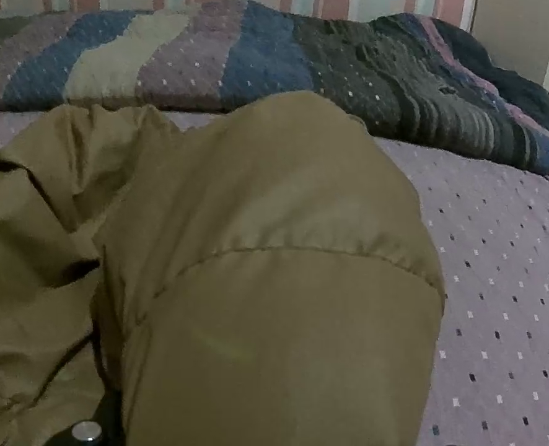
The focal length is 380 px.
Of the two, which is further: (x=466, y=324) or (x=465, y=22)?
(x=465, y=22)

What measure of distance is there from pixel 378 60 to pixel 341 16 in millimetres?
763

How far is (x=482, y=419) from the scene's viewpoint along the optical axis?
0.887 feet

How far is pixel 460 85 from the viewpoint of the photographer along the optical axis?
86.1cm

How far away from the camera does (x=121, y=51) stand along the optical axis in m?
0.711

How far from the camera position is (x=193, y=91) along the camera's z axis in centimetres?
64.5

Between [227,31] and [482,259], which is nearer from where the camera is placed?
[482,259]

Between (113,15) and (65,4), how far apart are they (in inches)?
28.09

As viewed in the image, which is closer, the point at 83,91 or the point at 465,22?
the point at 83,91

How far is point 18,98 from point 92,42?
0.242 m

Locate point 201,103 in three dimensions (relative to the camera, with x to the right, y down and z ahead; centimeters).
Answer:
(-12.6, -21.6, 65.5)

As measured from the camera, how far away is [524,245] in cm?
47.9

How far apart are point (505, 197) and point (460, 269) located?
0.853ft

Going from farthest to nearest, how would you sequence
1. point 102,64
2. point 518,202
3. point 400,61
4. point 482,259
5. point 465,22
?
point 465,22 > point 400,61 > point 102,64 > point 518,202 > point 482,259

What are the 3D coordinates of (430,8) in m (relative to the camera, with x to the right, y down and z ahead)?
(0.714, -0.933, 1.377)

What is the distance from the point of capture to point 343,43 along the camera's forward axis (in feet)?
3.298

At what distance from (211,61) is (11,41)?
0.608 metres

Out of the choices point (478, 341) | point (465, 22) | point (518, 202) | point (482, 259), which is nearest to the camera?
point (478, 341)

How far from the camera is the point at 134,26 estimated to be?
2.985 ft

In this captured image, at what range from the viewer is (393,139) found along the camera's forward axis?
67.5cm

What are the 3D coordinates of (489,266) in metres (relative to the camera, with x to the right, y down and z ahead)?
(0.278, 0.048, 0.432)

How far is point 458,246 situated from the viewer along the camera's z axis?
45.4 centimetres

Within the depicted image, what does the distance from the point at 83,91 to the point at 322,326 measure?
73.6 cm
